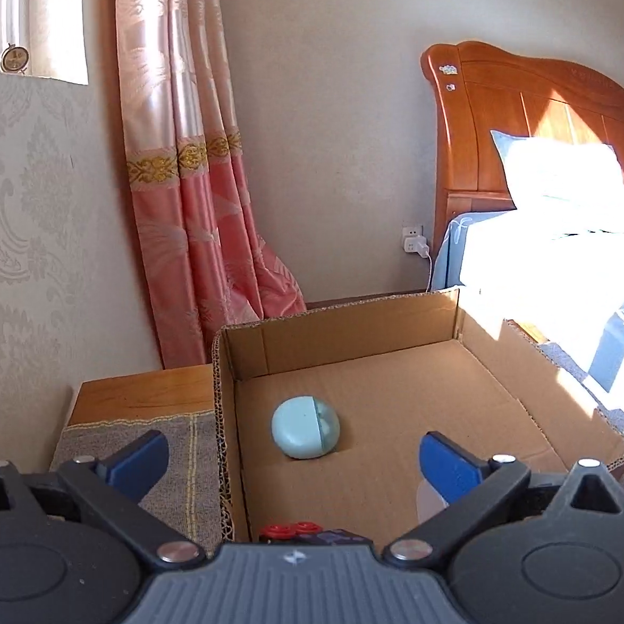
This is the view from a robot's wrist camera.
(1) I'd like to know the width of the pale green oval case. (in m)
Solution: About 0.052 meters, judging by the image.
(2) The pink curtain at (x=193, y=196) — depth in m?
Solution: I'd say 0.715 meters.
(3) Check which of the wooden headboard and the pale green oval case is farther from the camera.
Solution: The wooden headboard is deeper.
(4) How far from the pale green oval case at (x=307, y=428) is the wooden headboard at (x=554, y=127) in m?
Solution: About 1.553 meters.
